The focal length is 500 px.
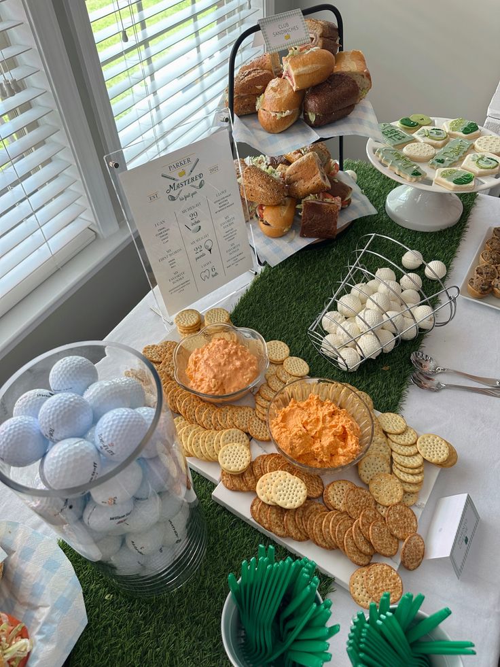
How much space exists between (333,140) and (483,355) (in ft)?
6.26

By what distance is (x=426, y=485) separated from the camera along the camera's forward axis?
34.0 inches

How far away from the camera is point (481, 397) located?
1023 mm

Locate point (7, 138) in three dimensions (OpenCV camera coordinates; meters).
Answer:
(-0.62, -0.50, 1.28)

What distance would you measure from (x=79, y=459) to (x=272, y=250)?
2.82 feet

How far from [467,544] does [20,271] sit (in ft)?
3.98

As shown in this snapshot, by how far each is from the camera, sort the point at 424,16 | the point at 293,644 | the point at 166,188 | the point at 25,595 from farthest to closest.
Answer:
1. the point at 424,16
2. the point at 166,188
3. the point at 25,595
4. the point at 293,644

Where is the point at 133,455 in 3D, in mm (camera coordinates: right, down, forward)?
(-125, 131, 535)

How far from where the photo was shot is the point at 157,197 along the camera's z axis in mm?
1019

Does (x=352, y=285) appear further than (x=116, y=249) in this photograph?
No

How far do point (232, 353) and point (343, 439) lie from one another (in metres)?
0.28

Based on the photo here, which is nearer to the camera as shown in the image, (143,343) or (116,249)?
(143,343)

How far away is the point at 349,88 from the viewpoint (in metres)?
1.14

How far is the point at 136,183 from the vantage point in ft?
3.22

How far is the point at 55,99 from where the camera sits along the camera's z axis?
1258 millimetres

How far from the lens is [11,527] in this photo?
2.53 feet

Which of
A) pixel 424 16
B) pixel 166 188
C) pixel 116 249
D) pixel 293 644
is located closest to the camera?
pixel 293 644

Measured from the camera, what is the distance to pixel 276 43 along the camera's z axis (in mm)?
1081

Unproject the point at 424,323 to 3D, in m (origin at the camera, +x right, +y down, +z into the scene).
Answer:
(0.39, -0.02, 1.11)

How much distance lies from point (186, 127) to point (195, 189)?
16 cm

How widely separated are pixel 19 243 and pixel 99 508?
38.5 inches

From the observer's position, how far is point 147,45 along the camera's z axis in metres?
1.55

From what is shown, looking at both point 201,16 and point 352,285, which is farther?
point 201,16
